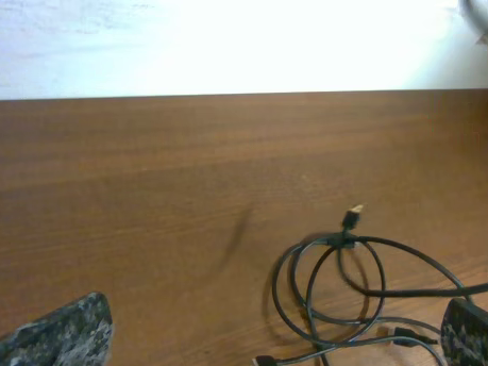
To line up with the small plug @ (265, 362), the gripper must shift left.
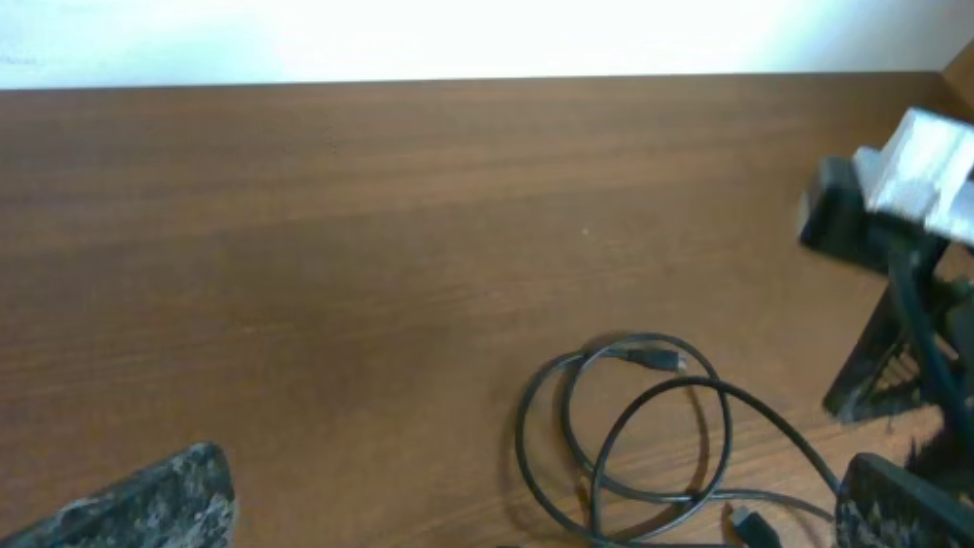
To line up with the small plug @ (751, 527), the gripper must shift right.
